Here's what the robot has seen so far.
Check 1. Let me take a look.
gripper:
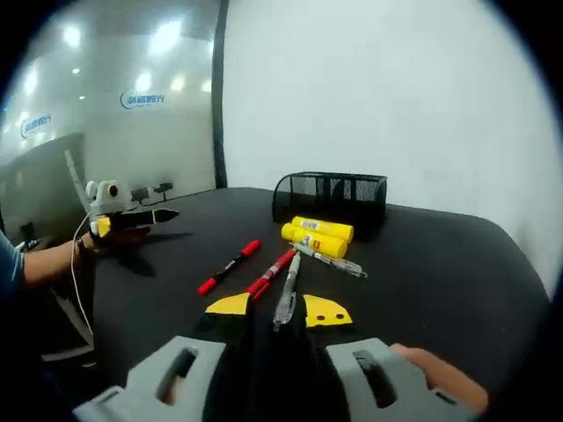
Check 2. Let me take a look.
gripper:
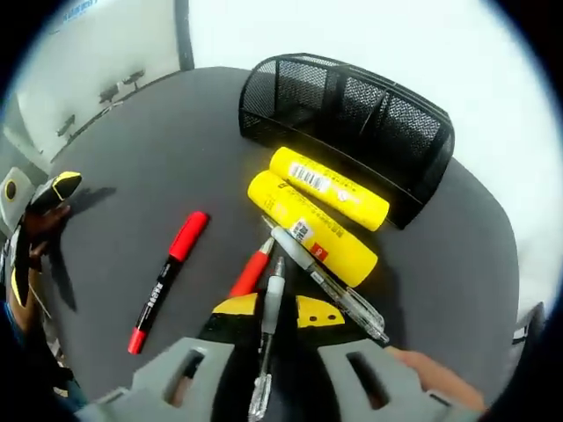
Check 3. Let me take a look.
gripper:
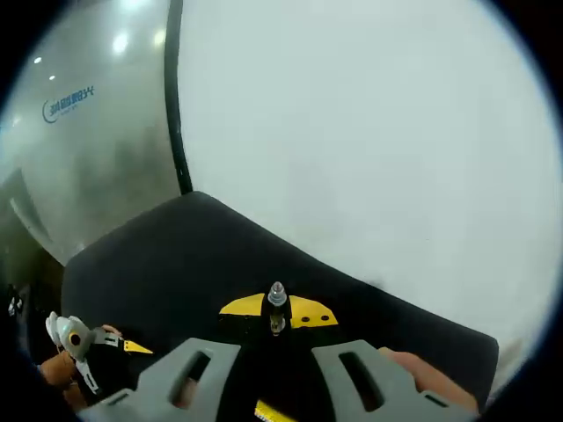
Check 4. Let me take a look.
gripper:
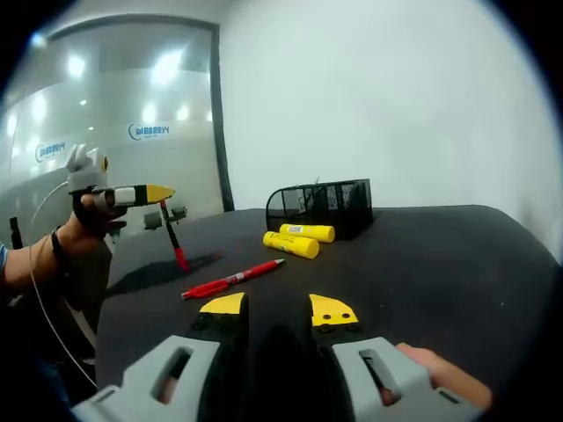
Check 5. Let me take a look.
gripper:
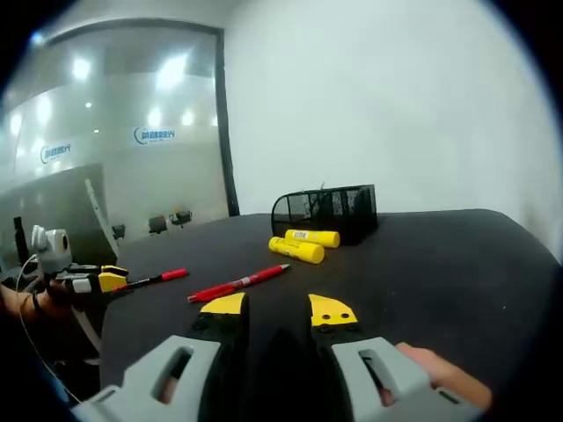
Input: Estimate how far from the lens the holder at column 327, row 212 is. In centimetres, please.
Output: 42.8 cm from the camera.
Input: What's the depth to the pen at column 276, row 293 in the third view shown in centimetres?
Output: 11.3 cm, roughly.
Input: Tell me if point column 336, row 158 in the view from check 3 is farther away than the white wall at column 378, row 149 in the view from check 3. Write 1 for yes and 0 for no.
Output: 1
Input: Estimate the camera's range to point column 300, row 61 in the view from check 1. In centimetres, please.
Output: Close to 55.4 cm.
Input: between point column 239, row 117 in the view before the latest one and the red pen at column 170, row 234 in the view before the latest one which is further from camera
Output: Point column 239, row 117 in the view before the latest one sits farther back.
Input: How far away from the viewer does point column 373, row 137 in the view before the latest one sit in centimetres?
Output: Point column 373, row 137 in the view before the latest one sits about 49.7 cm away.
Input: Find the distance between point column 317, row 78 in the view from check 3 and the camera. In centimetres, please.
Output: 24.1 cm or so.
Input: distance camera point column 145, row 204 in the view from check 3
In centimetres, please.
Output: Roughly 64.2 cm.
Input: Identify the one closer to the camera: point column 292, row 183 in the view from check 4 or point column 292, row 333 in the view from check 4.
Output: Looks like point column 292, row 333 in the view from check 4.
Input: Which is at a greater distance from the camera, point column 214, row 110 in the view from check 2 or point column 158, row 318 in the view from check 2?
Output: Farther: point column 214, row 110 in the view from check 2
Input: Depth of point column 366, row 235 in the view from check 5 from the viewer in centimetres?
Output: Approximately 35.0 cm.
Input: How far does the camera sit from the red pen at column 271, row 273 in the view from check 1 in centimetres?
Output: The camera is 21.4 cm from the red pen at column 271, row 273 in the view from check 1.
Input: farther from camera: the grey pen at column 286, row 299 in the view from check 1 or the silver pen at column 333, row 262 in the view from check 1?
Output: It's the silver pen.
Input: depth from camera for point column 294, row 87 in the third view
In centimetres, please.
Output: Close to 27.4 cm.
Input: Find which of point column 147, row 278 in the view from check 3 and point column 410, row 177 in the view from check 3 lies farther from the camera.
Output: I think point column 147, row 278 in the view from check 3.
